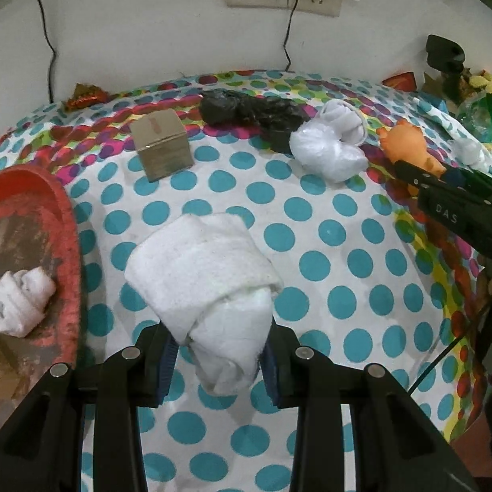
Give the depth of the polka-dot tablecloth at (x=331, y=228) relative to the camera.
Answer:
0.186 metres
Give the depth of the rolled white towel relative to the camera.
Answer:
0.088 metres
Give the depth of the toy relative to the camera.
Answer:
0.175 metres
Give the depth of the round red tray relative to the camera.
Answer:
0.166 metres
Give the depth of the black plastic bag relative to the camera.
Answer:
0.202 metres
Give the depth of the small white cloth roll relative to the camera.
Answer:
0.134 metres
